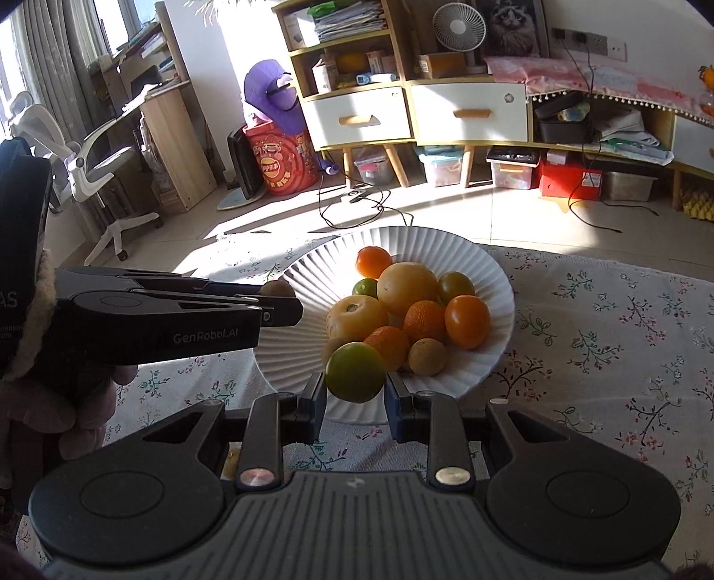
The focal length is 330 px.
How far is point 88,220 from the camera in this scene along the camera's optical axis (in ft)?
5.157

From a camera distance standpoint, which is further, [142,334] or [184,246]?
[184,246]

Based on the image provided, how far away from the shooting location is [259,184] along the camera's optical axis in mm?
1393

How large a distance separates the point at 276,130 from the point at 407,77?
1.889ft

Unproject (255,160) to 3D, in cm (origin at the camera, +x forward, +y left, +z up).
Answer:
(132.2, 43.2, 62.6)

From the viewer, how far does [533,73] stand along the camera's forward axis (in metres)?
0.691

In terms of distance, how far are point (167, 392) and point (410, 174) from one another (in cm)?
114.1

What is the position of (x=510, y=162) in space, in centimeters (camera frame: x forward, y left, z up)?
(90.6, -49.9, 44.8)

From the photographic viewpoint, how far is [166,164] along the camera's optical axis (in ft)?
4.680

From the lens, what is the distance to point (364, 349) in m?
0.147

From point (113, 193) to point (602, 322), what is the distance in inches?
89.27

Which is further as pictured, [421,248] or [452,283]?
[421,248]

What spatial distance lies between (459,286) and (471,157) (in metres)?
0.947

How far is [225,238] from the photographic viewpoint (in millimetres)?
462

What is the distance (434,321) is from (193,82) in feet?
6.054

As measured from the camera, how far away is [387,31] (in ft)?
2.457

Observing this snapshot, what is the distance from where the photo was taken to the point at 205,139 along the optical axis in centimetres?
161.7

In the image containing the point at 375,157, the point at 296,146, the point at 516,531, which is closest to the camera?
the point at 516,531

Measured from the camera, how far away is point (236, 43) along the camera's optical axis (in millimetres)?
1106

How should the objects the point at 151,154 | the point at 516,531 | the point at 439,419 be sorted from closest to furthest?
1. the point at 516,531
2. the point at 439,419
3. the point at 151,154

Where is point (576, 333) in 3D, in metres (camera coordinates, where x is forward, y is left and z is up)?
(0.230, -0.185, -0.025)

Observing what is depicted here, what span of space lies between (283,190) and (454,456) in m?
1.429

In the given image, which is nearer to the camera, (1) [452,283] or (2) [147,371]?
(1) [452,283]
